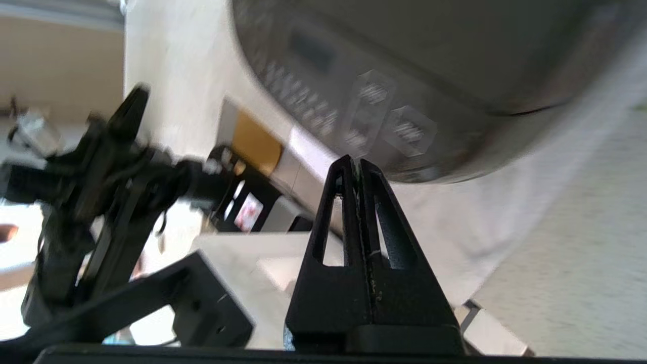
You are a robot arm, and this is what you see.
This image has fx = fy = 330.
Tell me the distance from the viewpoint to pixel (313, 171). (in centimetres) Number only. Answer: 48.3
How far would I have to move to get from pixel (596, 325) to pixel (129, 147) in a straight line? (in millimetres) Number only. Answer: 574
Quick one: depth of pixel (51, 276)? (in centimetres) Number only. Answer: 47.1
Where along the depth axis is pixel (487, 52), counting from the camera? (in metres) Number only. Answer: 0.136
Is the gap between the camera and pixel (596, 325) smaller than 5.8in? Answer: No
